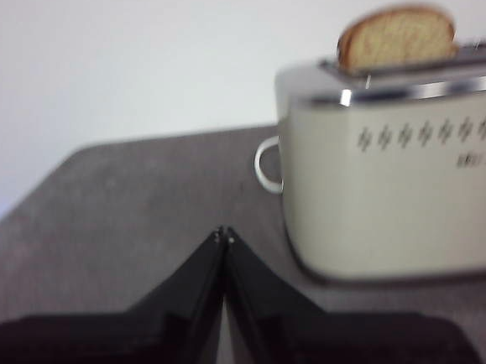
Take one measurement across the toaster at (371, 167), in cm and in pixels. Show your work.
True size ≈ 17.6 cm
Edges: (368, 70), (376, 279)
Size in the image = √((376 - 368)² + (279 - 70)²) = 209 px
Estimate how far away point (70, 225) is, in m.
0.52
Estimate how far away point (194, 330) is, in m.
0.08
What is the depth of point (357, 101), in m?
0.26
